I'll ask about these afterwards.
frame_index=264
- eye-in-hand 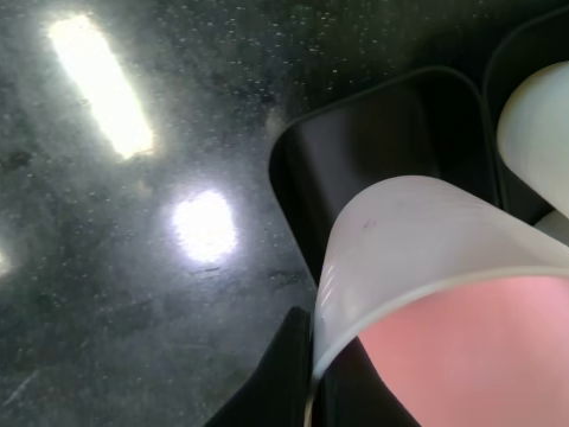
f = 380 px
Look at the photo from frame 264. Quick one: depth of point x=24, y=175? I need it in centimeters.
19
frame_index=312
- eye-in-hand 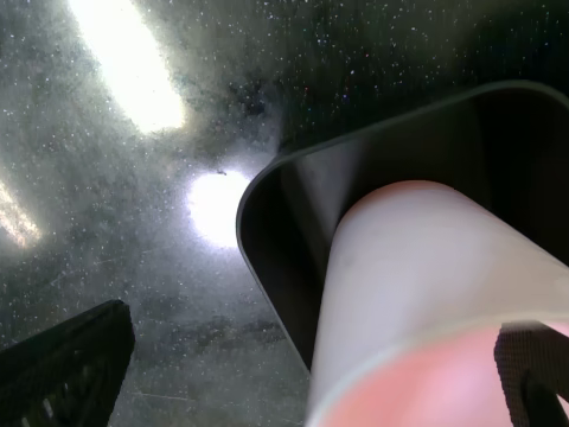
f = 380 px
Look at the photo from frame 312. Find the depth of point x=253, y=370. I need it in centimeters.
19
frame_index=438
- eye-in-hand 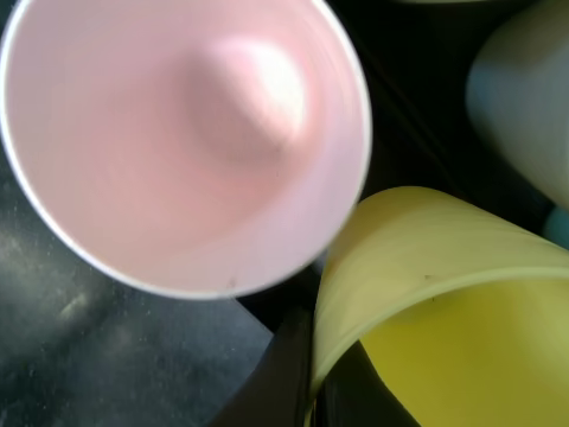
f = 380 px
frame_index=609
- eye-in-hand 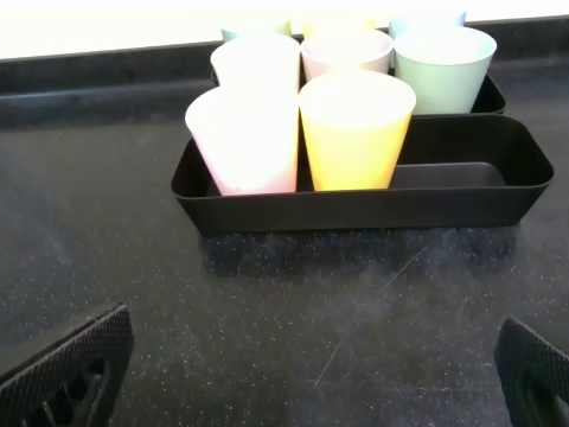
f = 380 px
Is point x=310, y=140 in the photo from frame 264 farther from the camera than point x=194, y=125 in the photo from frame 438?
Yes.
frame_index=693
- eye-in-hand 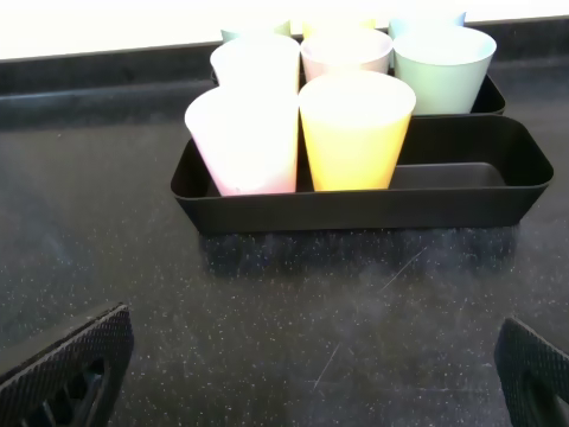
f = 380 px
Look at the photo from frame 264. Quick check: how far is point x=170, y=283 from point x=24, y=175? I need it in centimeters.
9
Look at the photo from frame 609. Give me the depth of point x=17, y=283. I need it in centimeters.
29
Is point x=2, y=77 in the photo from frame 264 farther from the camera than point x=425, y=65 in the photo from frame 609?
No.
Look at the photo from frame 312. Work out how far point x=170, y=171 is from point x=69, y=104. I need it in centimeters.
4
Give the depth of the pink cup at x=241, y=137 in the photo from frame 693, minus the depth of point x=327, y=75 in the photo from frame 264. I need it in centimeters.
6
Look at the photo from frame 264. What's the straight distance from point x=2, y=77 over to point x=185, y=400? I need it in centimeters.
21
